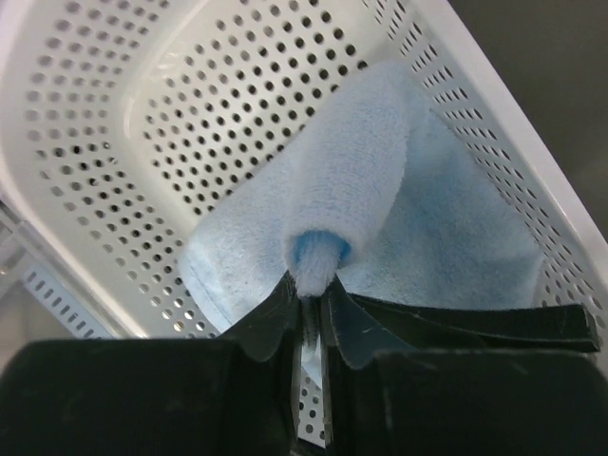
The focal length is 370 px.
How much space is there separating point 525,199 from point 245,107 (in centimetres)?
18.0

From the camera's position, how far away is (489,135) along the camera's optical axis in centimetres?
17.3

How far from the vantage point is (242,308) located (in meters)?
0.25

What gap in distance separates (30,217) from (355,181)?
197 mm

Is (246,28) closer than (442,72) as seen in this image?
No

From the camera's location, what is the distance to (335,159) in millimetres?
153

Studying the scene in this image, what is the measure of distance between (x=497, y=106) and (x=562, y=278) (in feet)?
0.41

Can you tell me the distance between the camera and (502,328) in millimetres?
175

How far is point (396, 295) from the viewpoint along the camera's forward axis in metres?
0.25

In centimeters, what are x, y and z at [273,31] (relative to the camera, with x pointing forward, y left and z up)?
(23.1, 2.2, 12.3)

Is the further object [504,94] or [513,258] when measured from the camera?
[513,258]

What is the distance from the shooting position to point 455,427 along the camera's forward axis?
0.03m

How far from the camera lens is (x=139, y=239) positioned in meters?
0.26

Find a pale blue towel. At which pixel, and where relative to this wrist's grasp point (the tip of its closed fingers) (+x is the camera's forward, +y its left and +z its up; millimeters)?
[456,238], offset (85, -92, 13)

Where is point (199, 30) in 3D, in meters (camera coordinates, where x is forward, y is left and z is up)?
(0.235, 0.070, 0.126)

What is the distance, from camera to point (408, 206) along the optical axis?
0.770 ft

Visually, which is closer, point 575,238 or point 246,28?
point 575,238

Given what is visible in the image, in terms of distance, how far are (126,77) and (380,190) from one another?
0.20 m
